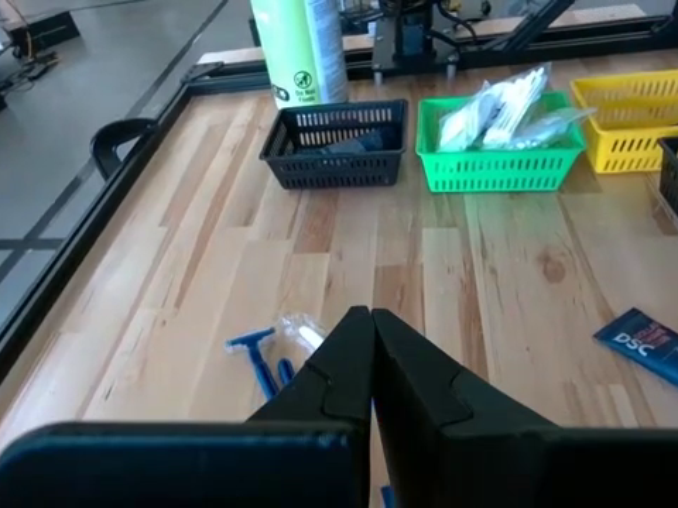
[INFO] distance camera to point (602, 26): 670 mm
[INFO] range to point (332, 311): 394 mm
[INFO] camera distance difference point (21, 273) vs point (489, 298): 1477 mm
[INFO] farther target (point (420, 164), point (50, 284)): Point (420, 164)
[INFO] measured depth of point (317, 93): 618 mm
